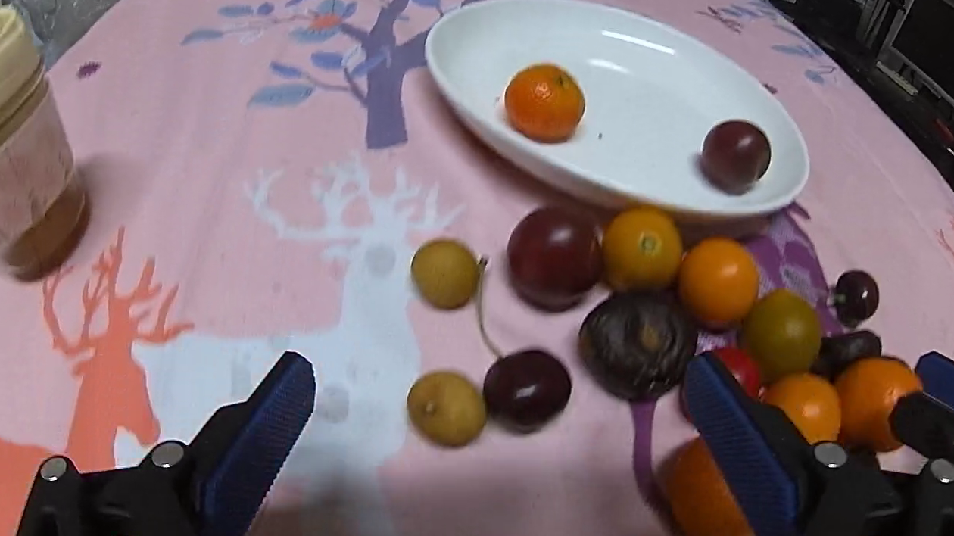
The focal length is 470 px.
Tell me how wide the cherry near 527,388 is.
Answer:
1.2 in
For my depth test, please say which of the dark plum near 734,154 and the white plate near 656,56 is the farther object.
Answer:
The white plate
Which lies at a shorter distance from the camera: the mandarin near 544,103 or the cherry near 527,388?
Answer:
The cherry
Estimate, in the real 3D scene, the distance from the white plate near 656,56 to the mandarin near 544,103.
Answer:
6.9 in
